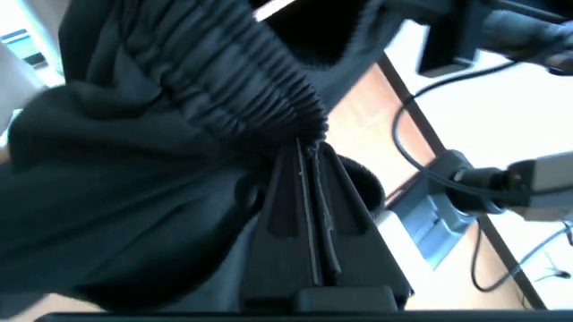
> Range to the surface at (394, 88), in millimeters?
I'd say 1665 mm.
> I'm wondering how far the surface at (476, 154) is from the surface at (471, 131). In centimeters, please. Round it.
Around 13 cm, point to point.
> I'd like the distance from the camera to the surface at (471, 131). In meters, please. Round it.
1.45 m or so.
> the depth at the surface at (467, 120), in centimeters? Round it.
Around 144 cm.
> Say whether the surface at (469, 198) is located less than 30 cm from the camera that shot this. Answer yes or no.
No.
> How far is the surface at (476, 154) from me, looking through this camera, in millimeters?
The camera is 1489 mm from the surface at (476, 154).
